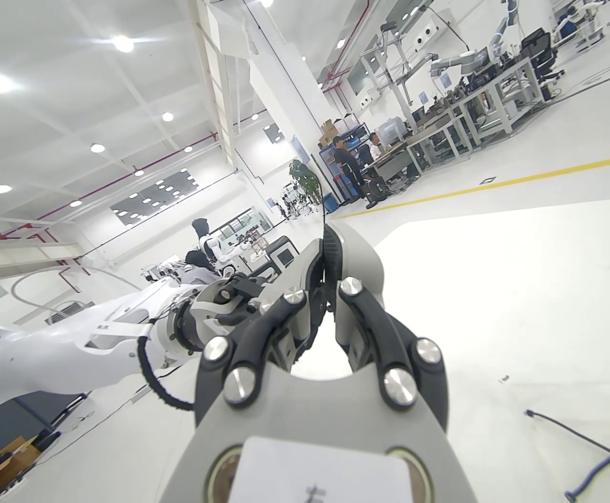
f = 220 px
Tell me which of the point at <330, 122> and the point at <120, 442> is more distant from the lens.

The point at <330, 122>

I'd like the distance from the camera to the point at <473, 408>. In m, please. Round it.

0.2 metres

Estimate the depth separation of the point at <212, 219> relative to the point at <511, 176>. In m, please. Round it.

4.3 metres

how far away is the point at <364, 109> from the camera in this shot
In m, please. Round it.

6.0 metres

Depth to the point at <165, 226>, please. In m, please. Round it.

6.0 metres

